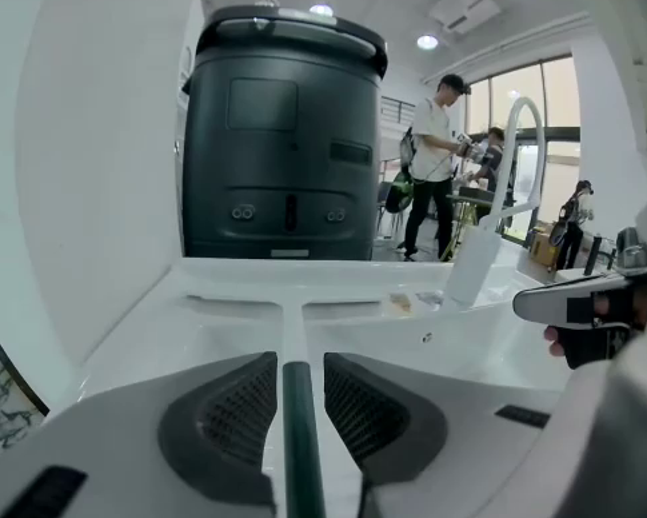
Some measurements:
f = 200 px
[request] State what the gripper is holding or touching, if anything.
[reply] A dark green, rod-like object is between the gripper's fingers, though it isn't clear whether they are gripping it.
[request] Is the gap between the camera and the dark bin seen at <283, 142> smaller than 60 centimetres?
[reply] yes
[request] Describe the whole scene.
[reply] A gripper with dark, textured fingers reaches over a glossy white basin, with a large dark, rounded container-like object behind it. In the background is a bright white room with tall windows, where a person in a white shirt and black cap stands near other people. Part of a hand and some grey equipment can be seen at the right edge.
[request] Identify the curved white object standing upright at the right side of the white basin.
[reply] It looks like a white faucet with a tall curved neck.
